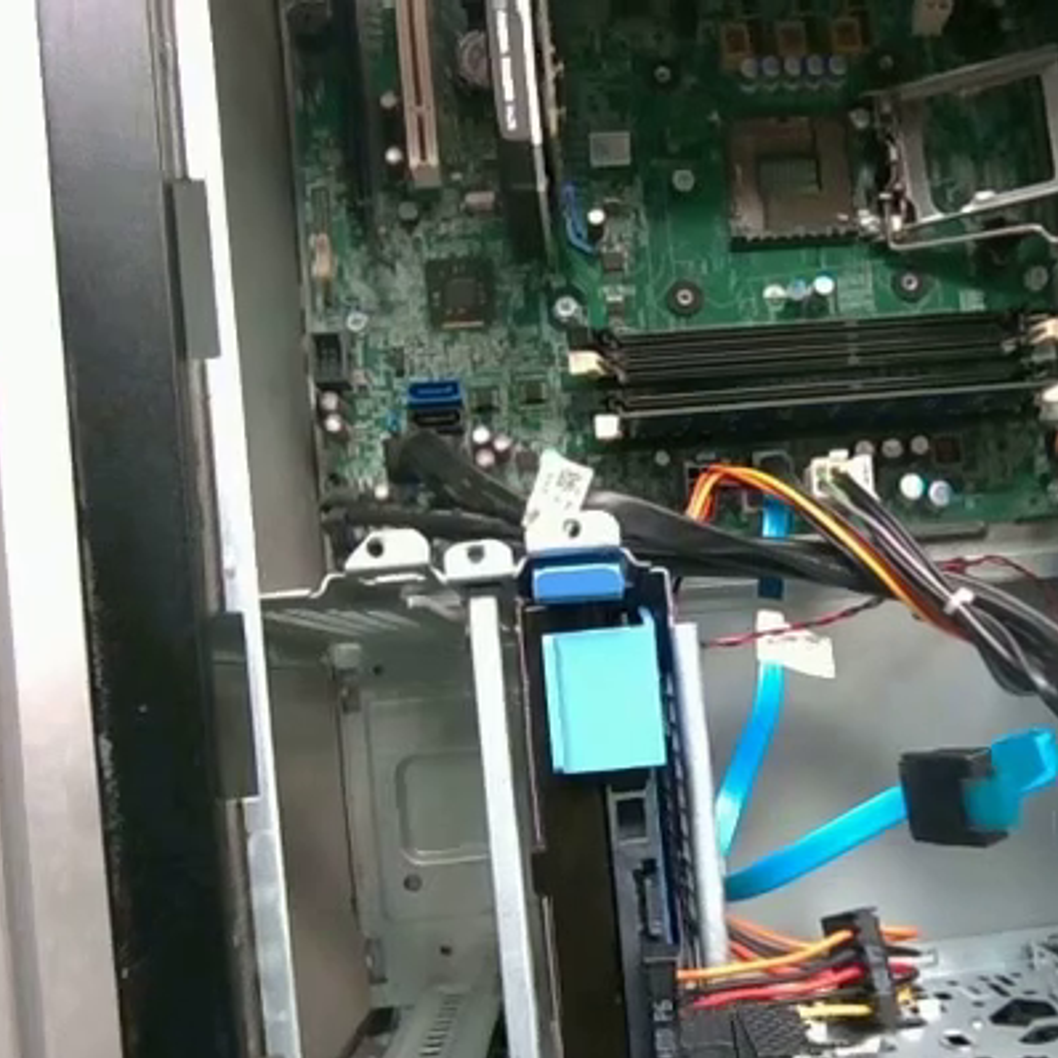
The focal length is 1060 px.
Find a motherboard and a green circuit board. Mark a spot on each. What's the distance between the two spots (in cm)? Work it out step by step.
Motherboard: at (610, 232), depth ≈ 34.1 cm
Green circuit board: at (421, 291), depth ≈ 33.6 cm
Difference across the image ≈ 6.3 cm
Depth difference = 34.1 - 33.6 = 0.5 cm
Distance = sqrt(difference across the image^2 + depth difference^2) = sqrt(6.3^2 + 0.5^2) = 6.3 cm
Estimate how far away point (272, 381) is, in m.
0.292
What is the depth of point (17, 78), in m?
0.348
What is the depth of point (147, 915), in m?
0.172
